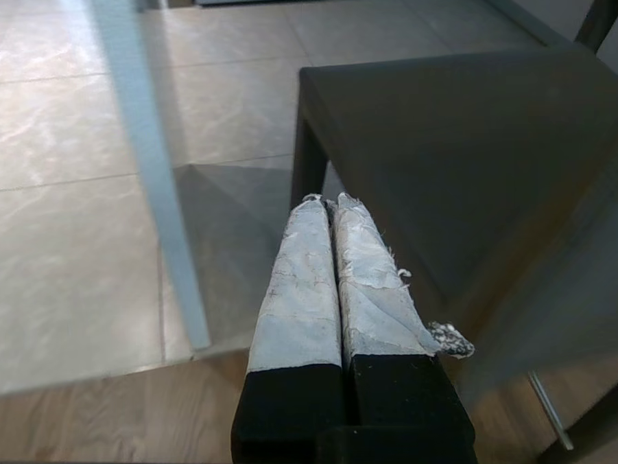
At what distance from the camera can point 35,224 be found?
1123 mm

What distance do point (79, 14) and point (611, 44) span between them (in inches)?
84.71

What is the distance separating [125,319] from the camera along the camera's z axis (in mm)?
954

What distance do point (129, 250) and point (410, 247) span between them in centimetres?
87.9

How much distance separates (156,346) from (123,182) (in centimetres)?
54.6

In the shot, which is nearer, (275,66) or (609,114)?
(609,114)

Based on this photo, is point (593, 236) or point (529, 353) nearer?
point (593, 236)

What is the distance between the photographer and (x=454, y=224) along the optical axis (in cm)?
40.0

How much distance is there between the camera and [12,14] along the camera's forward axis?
6.410 feet

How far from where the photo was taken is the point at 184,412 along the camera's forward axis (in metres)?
0.83

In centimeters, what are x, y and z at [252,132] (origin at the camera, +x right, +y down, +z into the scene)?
(-18.6, -32.4, 144.4)

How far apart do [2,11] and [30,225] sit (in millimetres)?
1466

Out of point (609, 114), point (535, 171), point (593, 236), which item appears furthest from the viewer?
point (609, 114)

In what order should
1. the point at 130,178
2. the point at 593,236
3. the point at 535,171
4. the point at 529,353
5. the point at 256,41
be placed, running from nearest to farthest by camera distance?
the point at 593,236, the point at 529,353, the point at 535,171, the point at 130,178, the point at 256,41

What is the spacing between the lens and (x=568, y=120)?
0.52 metres

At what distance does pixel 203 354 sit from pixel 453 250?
0.68 m

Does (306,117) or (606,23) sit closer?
(306,117)

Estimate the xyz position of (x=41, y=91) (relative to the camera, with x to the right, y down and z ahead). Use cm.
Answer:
(-95.5, -50.1, 154.1)

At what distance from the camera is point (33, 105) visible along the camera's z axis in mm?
1481

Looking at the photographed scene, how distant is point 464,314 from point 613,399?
48.3cm

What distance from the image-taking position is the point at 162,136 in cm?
52.7

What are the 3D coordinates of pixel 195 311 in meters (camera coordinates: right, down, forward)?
(-0.213, 0.148, 0.821)

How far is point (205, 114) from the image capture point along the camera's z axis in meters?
1.50
